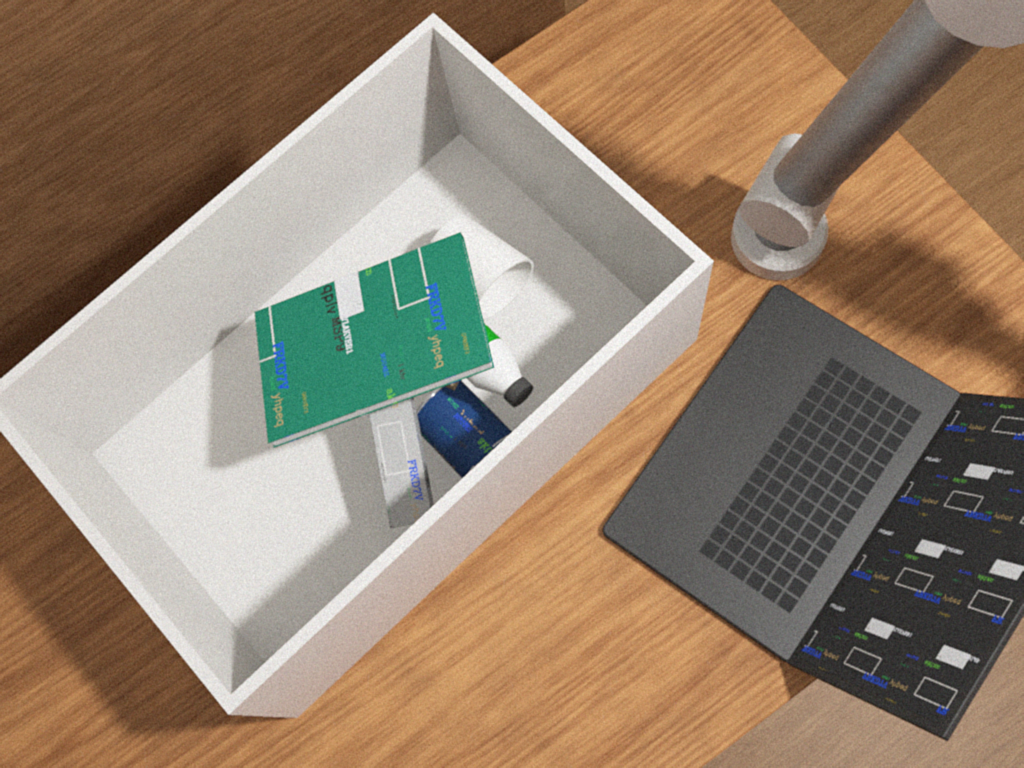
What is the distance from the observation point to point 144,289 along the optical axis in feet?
3.683

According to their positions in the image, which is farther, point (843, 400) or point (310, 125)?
point (843, 400)

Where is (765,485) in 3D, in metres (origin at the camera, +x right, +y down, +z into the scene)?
(0.272, 0.109, 1.191)

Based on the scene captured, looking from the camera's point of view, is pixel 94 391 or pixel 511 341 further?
pixel 511 341

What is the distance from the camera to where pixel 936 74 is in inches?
33.47

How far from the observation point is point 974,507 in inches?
42.50

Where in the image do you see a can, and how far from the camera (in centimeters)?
(460, 427), 117.3 centimeters

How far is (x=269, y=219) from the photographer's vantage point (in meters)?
1.195

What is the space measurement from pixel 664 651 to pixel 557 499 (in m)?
0.197

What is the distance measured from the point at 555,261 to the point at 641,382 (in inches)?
7.50

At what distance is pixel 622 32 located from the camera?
1388 millimetres

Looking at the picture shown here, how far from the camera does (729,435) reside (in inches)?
47.69

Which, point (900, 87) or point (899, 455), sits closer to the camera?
point (900, 87)

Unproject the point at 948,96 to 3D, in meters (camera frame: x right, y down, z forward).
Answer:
(0.855, -0.563, 2.176)

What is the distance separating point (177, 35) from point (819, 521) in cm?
105.8

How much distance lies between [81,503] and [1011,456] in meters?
0.898

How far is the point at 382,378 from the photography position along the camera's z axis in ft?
3.614

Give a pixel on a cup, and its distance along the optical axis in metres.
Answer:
(490, 264), 1.211 metres

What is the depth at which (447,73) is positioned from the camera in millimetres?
1230
